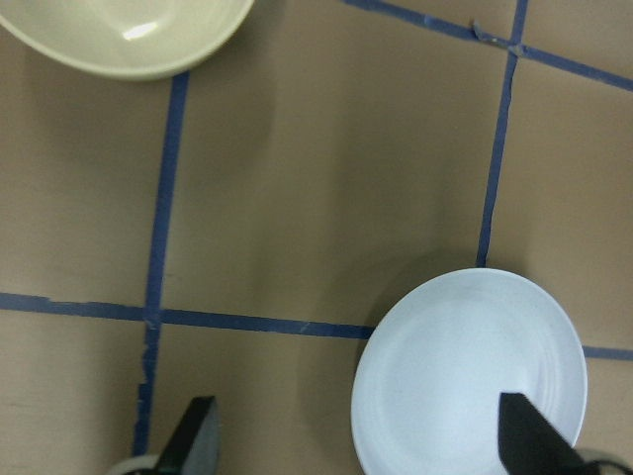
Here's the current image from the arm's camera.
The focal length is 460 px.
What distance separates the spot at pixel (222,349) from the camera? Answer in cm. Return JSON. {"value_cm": 35.0}
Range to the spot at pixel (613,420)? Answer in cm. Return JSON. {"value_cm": 42.3}
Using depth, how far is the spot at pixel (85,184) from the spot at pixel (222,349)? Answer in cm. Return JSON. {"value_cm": 15.6}
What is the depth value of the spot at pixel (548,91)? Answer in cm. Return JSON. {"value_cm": 39.1}
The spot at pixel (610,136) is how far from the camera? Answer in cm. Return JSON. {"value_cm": 40.5}
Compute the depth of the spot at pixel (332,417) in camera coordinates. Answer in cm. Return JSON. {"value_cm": 37.0}
